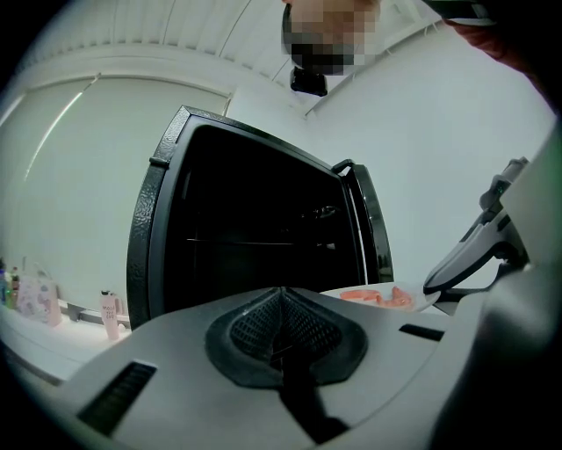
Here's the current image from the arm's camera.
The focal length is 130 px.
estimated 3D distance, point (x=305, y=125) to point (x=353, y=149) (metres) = 0.642
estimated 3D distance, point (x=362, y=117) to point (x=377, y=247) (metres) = 1.810
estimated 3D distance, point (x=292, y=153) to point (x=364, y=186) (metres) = 0.199
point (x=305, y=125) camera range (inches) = 54.0
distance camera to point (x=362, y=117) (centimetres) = 119.9
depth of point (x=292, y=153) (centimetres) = 26.0
